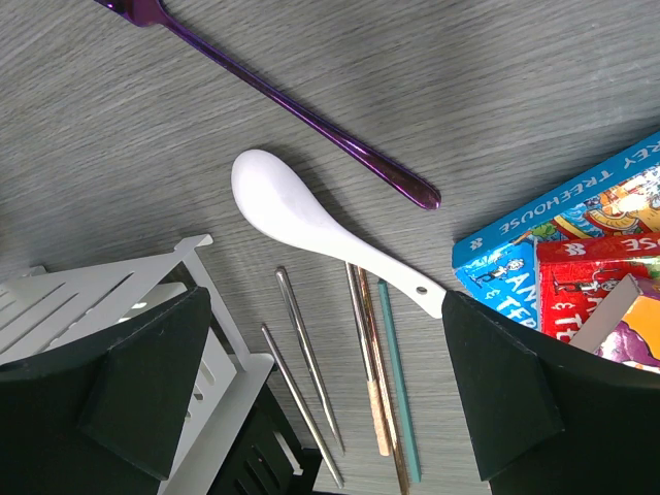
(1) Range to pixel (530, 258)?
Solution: 16.8 cm
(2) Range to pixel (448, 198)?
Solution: 18.9 cm
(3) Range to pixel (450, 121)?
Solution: 17.1 cm
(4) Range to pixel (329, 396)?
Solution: 29.3 cm
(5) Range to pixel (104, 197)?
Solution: 25.4 cm
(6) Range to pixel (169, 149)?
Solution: 22.0 cm
